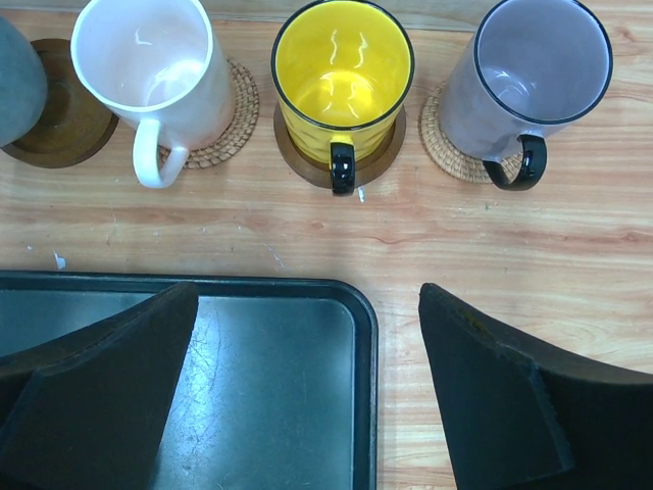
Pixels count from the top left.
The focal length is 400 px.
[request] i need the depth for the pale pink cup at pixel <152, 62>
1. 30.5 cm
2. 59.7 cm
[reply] 1
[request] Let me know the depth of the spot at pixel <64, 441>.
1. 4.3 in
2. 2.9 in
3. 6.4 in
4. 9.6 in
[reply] 2
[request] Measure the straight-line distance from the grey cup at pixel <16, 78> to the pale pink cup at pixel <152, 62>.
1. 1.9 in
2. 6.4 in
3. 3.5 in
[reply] 3
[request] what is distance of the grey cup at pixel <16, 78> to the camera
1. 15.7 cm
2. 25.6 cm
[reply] 2
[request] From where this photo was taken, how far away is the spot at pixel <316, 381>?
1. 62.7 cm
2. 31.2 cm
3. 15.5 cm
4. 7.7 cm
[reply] 2
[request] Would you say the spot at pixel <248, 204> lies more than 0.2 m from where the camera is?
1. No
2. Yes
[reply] 2
